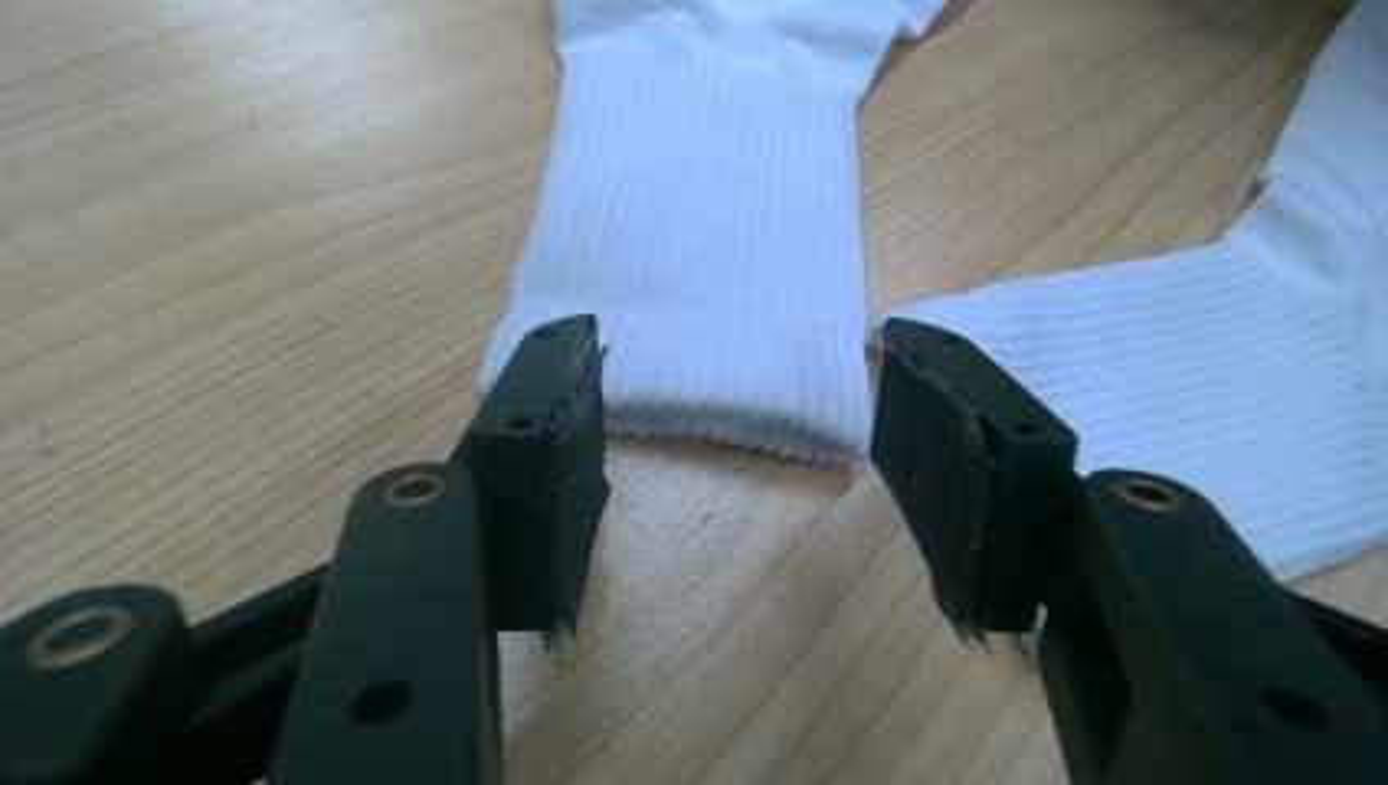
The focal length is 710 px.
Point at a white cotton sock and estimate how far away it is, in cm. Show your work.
Position in the image: (695, 240)
Endpoints: (547, 178), (858, 229)
Apparent span = √((858 − 547)² + (229 − 178)²) = 315 px
Actual span ≈ 6.7 cm
Distance = focal length × actual span / apparent span = 710 × 6.7 / 315 = 15.1 cm
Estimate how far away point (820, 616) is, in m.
0.117
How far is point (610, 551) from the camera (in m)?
0.119
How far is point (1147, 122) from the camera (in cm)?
18.8
